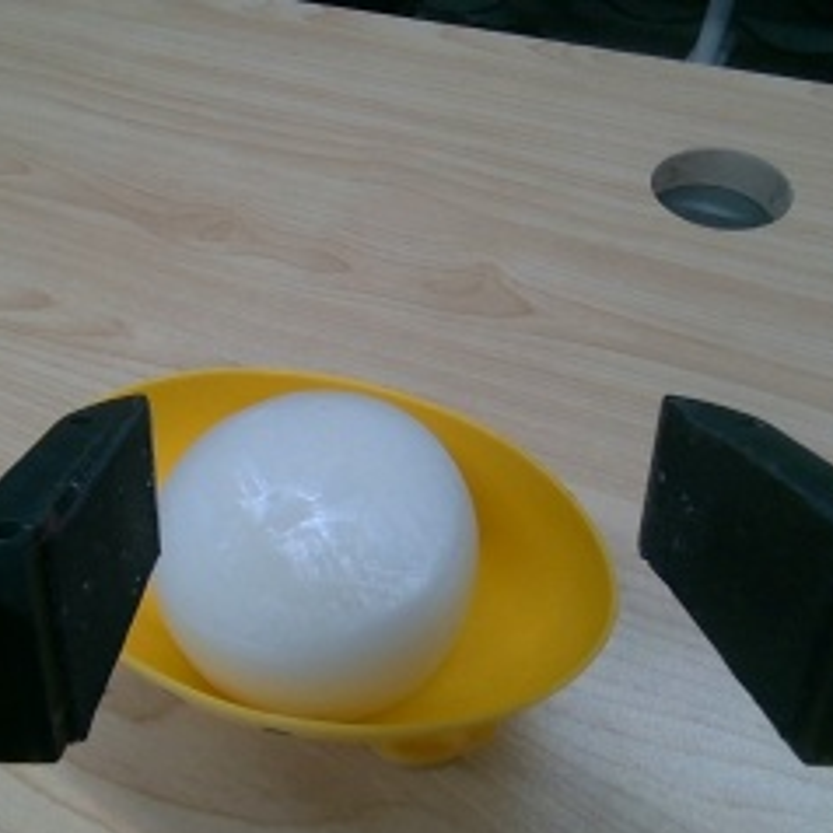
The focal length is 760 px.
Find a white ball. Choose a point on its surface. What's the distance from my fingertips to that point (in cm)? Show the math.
Where the fingertips would meet: at (397, 478), depth ≈ 11.2 cm
White ball: at (316, 505), depth ≈ 14.4 cm
Forward = object depth − fingertip depth = 14.4 − 11.2 = 3.2 cm
Right of the fingertips ≈ -1.3 cm
Down from the fingertips ≈ 0.8 cm
Distance = √(forward² + right² + down²) = √(3.2² + (-1.3)² + 0.8²) = 3.5 cm
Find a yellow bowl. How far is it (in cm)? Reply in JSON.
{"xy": [544, 607], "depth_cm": 15.3}
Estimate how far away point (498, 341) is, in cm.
25.3
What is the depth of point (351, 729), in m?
0.128
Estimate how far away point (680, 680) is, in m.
0.182
